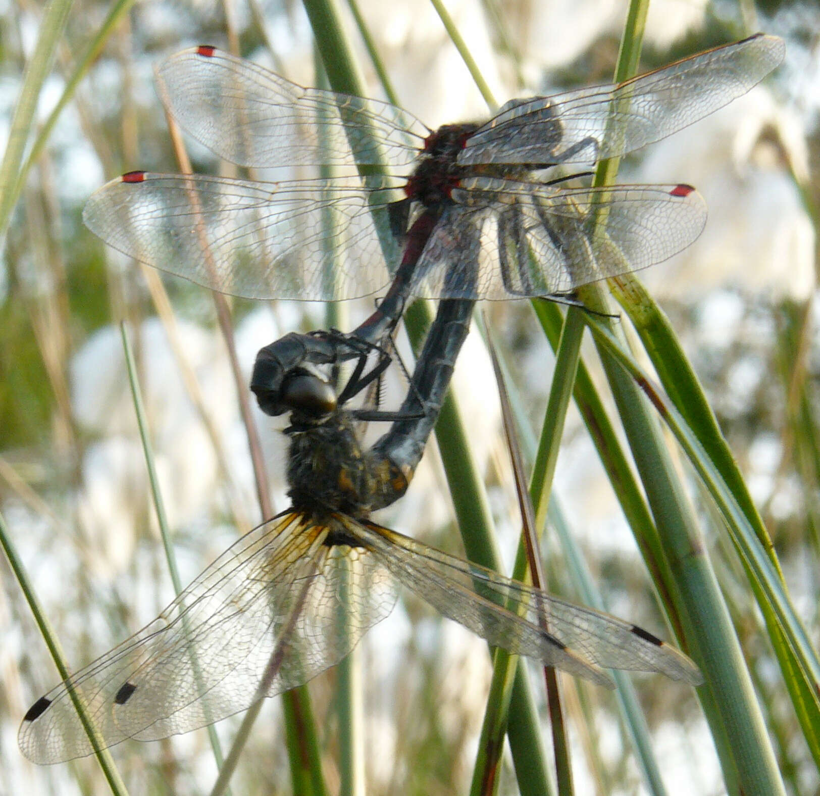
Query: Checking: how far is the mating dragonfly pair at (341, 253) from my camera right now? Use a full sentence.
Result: The mating dragonfly pair at (341, 253) appears at a camera distance of 12.5 cm.
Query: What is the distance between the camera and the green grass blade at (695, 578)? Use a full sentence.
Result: The estimated depth of the green grass blade at (695, 578) from the camera is 10.1 cm.
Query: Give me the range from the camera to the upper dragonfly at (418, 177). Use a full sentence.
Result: From the lens, the upper dragonfly at (418, 177) is about 12.2 cm away.
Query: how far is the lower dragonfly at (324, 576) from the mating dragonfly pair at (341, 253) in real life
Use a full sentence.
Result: The distance from the mating dragonfly pair at (341, 253) to the lower dragonfly at (324, 576) is 2.9 cm.
